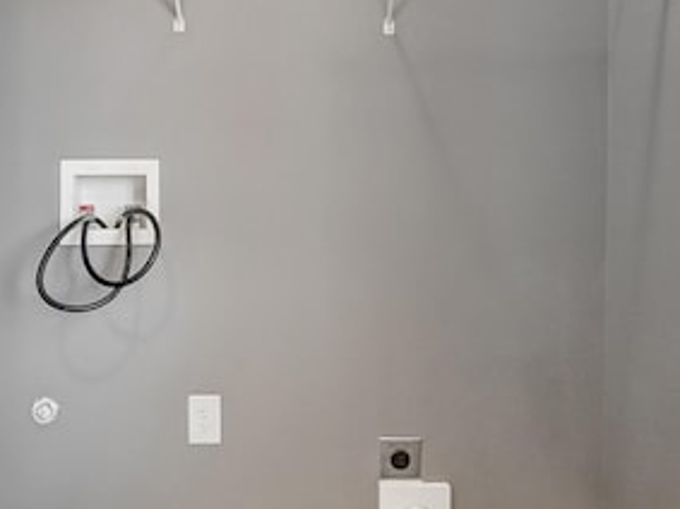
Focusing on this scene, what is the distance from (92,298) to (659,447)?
4.82 ft

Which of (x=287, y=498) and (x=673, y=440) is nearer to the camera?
(x=673, y=440)

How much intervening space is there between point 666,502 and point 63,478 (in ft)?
4.99

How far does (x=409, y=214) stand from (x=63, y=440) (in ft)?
3.71

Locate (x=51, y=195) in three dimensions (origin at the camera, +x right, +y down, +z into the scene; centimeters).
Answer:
(-79, -17, 189)

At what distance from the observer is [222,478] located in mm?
2009

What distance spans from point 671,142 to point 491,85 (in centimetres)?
49

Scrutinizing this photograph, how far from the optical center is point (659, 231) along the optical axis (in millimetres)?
1732

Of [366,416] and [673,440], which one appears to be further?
[366,416]

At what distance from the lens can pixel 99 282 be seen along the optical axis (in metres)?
1.81

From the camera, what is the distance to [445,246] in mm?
1984

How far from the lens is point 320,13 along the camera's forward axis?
6.15ft

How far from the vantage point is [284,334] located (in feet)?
6.52

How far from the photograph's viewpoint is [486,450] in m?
2.05

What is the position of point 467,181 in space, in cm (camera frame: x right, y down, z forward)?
(35, -21, 196)

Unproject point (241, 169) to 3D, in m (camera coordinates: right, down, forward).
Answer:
(-0.27, -0.24, 1.92)

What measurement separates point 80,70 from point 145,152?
283mm

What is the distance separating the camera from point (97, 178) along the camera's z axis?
190cm

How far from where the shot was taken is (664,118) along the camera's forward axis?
1.68 metres

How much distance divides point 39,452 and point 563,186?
1.61 meters
